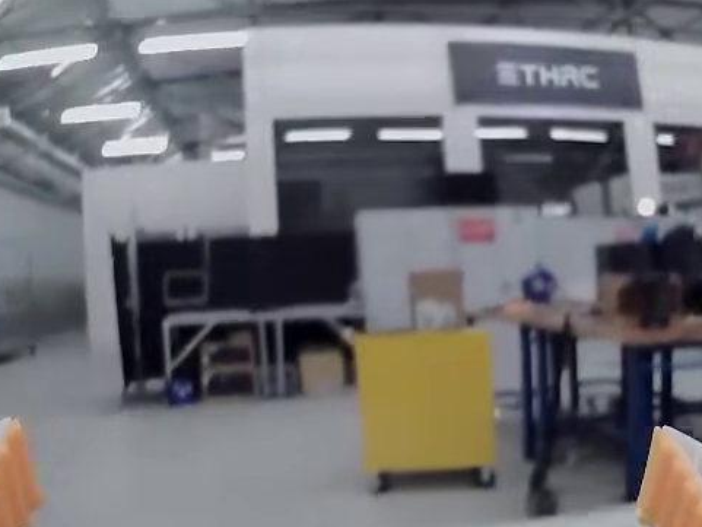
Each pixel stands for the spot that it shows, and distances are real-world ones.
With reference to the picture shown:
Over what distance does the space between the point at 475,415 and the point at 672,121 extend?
372.7cm

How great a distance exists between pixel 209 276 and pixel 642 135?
4.028 m

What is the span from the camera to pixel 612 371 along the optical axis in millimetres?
5763

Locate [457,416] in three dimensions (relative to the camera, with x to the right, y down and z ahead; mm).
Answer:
(534, 761, 3952)

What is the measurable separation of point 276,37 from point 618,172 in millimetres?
3265

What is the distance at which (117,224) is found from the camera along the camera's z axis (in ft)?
27.060

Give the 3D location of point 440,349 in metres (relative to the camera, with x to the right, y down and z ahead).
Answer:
(0.439, 0.423, 3.954)

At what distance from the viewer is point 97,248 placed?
827.8 cm

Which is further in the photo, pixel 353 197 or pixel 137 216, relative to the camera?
pixel 137 216

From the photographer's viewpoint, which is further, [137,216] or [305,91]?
[137,216]

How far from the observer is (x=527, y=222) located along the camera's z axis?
646.2 centimetres

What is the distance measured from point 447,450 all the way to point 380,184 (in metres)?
3.420

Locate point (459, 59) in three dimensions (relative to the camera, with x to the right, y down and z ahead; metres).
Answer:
(0.930, -1.774, 6.707)

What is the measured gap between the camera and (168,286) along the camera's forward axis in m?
7.275

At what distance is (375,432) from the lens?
3995 millimetres

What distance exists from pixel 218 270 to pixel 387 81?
2.262 meters

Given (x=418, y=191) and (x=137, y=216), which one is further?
(x=137, y=216)

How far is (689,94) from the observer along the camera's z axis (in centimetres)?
623.4

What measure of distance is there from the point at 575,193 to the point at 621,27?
5.806ft

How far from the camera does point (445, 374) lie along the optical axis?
3.955 m

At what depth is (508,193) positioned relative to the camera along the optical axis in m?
6.760
